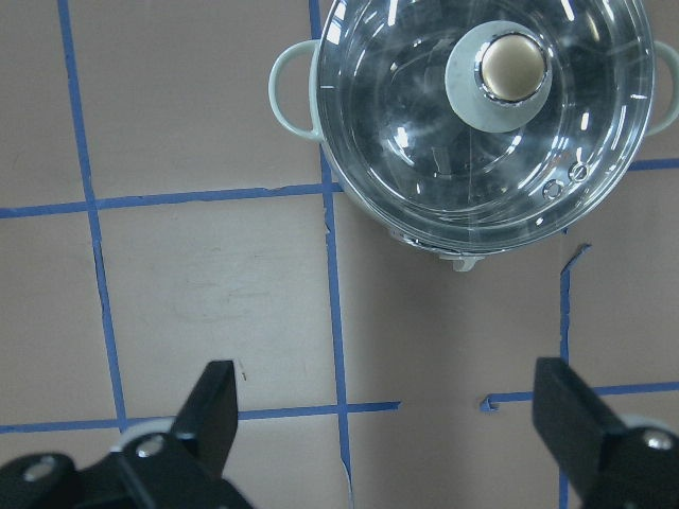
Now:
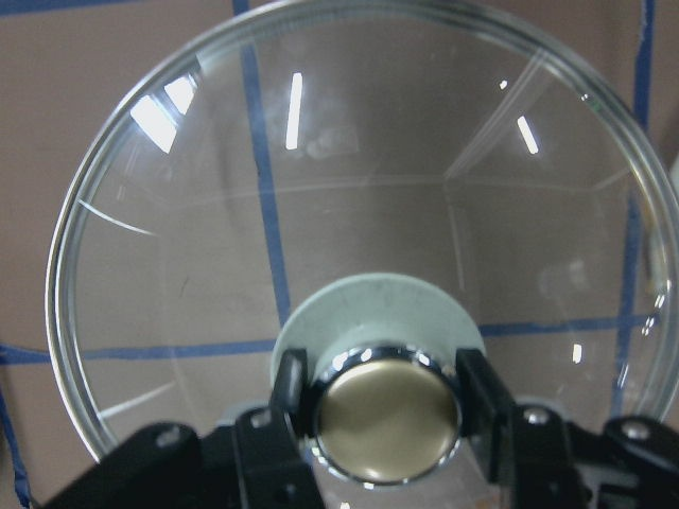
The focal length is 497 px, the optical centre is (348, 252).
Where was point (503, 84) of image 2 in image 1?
out of view
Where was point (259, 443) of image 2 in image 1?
on the gripper
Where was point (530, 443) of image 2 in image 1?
on the gripper
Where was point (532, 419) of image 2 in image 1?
on the gripper
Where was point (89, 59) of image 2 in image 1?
out of view
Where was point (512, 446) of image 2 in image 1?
on the gripper
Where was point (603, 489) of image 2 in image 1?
on the gripper
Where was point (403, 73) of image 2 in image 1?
out of view
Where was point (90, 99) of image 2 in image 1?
out of view
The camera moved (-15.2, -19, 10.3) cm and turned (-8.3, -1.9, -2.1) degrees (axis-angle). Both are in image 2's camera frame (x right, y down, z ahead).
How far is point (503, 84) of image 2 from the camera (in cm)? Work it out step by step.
Match in image 1: out of view, so can't triangulate
Estimated depth ≈ 29.0 cm
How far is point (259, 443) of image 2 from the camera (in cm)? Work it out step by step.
Match in image 1: it moves with the camera, so can't triangulate
Estimated depth ≈ 9.9 cm
